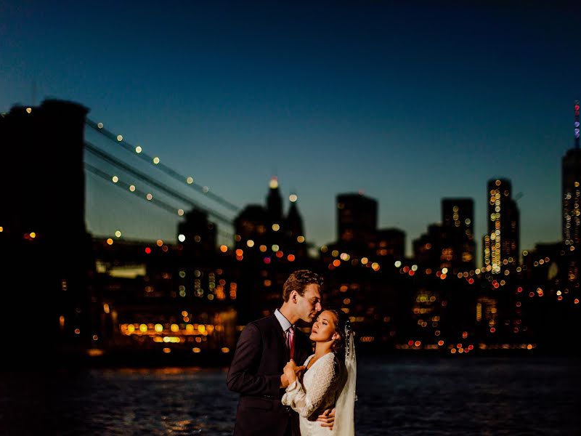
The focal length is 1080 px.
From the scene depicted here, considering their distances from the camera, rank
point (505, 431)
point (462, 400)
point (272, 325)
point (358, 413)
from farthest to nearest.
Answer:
point (462, 400), point (358, 413), point (505, 431), point (272, 325)

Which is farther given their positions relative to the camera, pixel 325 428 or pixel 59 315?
pixel 59 315

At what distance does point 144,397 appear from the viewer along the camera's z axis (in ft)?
126

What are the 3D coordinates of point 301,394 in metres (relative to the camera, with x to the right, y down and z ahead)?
(0.06, 0.96, 5.84)

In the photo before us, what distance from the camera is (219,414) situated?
2783 centimetres

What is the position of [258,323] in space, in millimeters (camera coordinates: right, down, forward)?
(-180, 583, 5987)

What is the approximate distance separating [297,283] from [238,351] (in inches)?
20.8

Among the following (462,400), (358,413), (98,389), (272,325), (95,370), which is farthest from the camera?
(95,370)

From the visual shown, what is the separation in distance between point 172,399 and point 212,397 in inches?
60.1

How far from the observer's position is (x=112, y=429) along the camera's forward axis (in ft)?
74.5

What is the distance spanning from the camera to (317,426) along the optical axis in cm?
610

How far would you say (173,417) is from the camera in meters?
26.7

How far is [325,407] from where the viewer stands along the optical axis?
19.7 feet

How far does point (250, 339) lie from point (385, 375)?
207 feet

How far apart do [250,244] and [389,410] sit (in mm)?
45605

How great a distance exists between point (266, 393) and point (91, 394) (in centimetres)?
3617

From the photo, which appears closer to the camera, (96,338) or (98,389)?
(98,389)

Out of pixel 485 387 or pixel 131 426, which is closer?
pixel 131 426

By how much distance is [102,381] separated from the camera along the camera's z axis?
180ft

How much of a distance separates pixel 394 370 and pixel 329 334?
7511 centimetres

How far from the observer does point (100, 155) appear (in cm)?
7352

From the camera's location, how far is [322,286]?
595cm

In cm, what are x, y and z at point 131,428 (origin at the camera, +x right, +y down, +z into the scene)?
(-339, 449, 2304)
